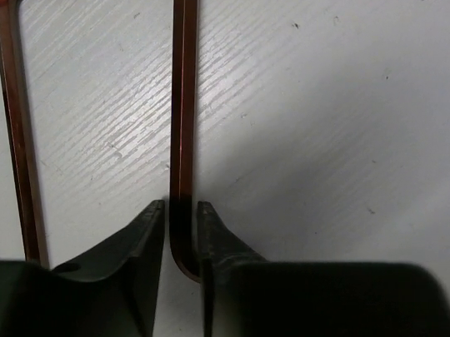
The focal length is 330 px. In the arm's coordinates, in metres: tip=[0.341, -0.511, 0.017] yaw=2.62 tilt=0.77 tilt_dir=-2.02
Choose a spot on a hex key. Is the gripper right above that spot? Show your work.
Hex key: at (10, 71)
Where the gripper would land: (180, 207)
Offset right in the picture ≈ -0.078 m
Offset up in the picture ≈ 0.063 m
Picture right, in the arm's axes = (cos(yaw), sin(yaw)) = (cos(2.62), sin(2.62)) = (-0.867, 0.498)
Picture up, in the arm's axes = (-sin(yaw), cos(yaw)) = (-0.498, -0.867)
Move = offset right × picture right + offset up × picture up = -0.078 × (-0.867, 0.498) + 0.063 × (-0.498, -0.867) = (0.036, -0.093) m
New position = tip + move = (0.341, -0.511) + (0.036, -0.093) = (0.377, -0.604) m
Length of the move = √(0.036² + (-0.093)²) = 0.100 m
Lined up (within 0.02 m)? 0.100 ≥ 0.02, so no
